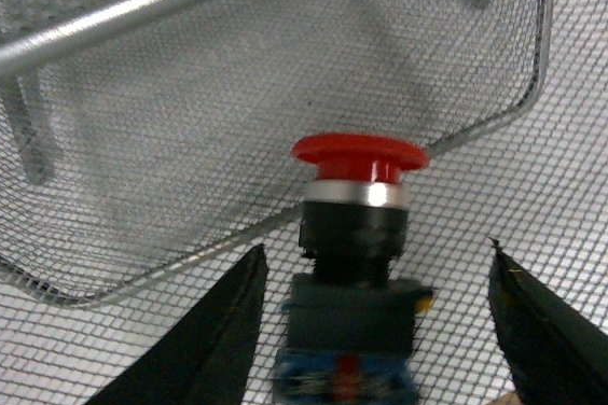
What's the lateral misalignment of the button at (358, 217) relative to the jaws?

2 millimetres to the left

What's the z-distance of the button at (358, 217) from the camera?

~113 millimetres

